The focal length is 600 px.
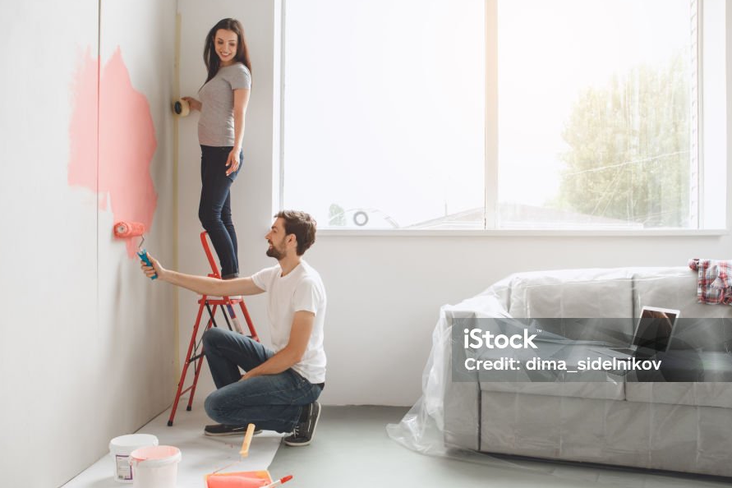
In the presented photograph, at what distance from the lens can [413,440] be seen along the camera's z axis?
2.64m

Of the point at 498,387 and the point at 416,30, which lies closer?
the point at 498,387

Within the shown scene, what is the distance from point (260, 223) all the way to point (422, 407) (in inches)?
52.5

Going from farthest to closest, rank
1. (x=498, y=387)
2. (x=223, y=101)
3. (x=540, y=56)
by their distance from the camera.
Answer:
1. (x=540, y=56)
2. (x=223, y=101)
3. (x=498, y=387)

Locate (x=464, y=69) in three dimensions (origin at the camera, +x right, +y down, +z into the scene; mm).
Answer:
(576, -1019, 3514)

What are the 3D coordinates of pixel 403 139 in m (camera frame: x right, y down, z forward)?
(0.22, -0.62, 3.54)

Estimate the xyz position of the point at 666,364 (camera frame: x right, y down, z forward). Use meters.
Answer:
(1.20, 0.48, 2.38)

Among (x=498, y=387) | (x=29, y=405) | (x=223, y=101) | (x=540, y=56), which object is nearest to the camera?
(x=29, y=405)

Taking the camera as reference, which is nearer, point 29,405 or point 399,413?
point 29,405

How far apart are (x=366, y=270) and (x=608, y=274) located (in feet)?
4.13

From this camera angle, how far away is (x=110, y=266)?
98.9 inches

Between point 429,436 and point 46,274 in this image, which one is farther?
point 429,436

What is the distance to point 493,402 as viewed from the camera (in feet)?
8.10

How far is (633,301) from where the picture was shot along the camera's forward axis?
2870 mm

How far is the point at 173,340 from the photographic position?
10.7ft

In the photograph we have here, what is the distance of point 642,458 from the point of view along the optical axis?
2320mm

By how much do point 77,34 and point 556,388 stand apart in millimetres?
2302

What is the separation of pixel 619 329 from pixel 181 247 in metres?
2.31

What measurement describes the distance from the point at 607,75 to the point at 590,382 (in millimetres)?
1985

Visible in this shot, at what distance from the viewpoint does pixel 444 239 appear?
335 centimetres

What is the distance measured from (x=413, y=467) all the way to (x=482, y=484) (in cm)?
29

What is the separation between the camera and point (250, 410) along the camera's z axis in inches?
97.9

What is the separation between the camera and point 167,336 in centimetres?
317
